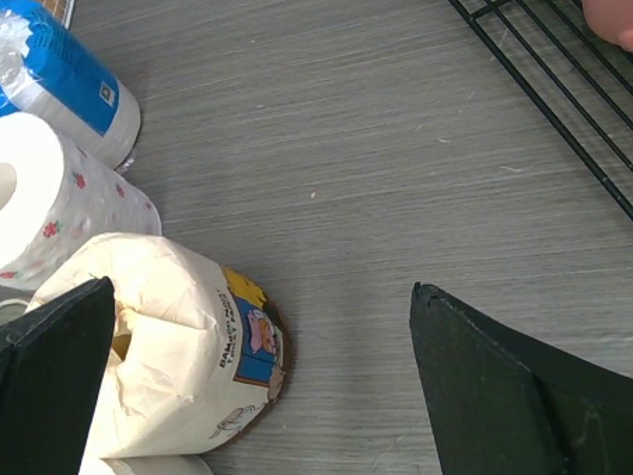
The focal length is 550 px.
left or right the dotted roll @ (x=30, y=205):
left
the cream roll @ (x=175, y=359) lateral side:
left
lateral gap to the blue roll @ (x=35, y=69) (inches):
6 left
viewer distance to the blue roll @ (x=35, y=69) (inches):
14
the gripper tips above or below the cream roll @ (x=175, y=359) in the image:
above
